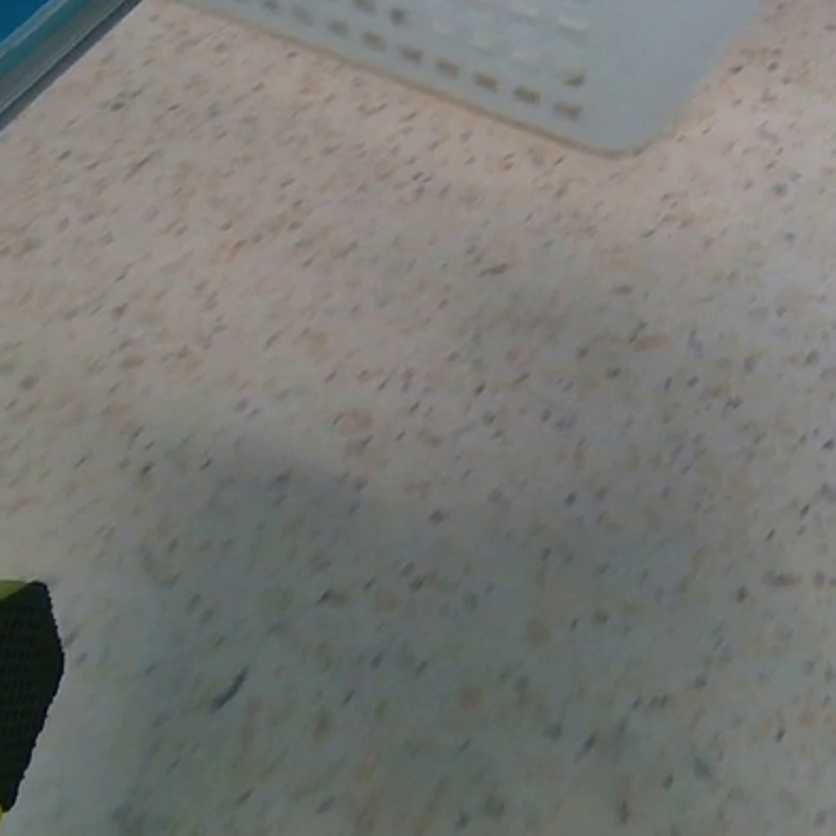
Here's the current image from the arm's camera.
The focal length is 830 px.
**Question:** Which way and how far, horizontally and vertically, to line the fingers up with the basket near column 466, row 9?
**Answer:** 0.1 centimeters right / 5.3 centimeters up

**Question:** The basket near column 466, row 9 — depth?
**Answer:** 17.7 centimeters

